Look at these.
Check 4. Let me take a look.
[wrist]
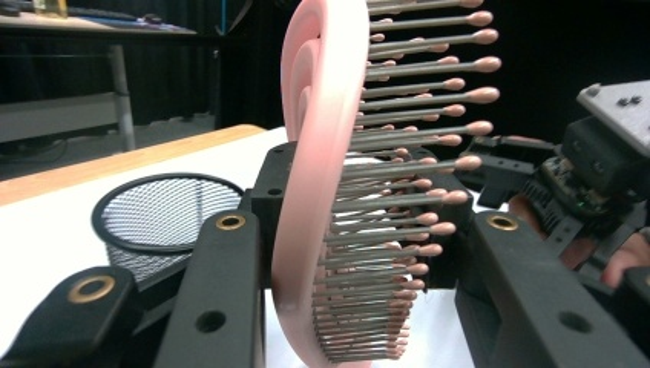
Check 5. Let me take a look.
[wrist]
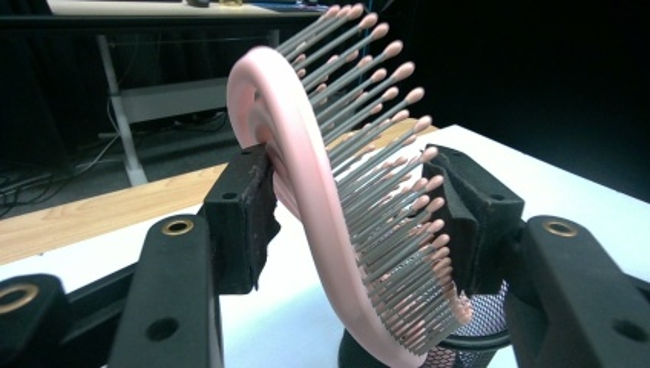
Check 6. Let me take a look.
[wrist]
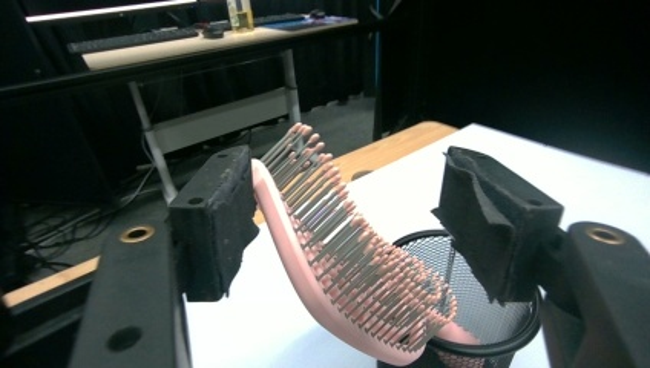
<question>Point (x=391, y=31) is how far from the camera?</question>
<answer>That's 1.320 metres.</answer>
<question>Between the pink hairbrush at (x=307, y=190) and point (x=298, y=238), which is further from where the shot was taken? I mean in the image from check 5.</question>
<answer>Point (x=298, y=238) is further.</answer>
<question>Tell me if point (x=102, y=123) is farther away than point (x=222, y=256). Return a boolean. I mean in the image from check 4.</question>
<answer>True</answer>
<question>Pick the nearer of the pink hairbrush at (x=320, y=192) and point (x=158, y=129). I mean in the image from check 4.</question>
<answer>Going with the pink hairbrush at (x=320, y=192).</answer>
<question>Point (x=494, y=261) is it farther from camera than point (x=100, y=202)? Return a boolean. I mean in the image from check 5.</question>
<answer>False</answer>
